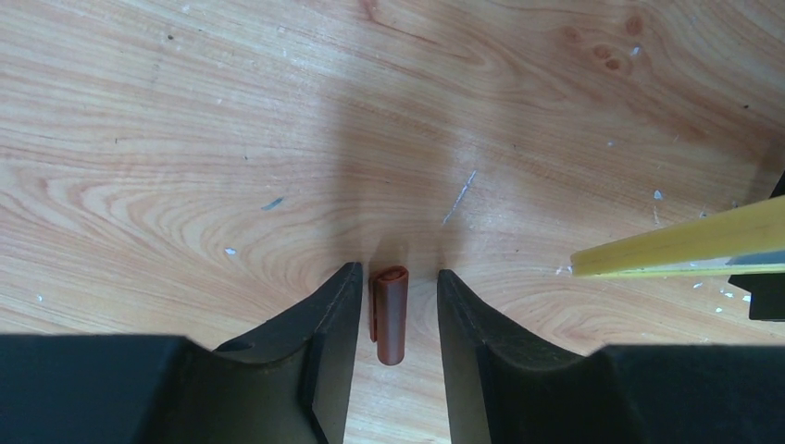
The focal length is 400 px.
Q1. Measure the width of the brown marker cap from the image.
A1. 0.014 m

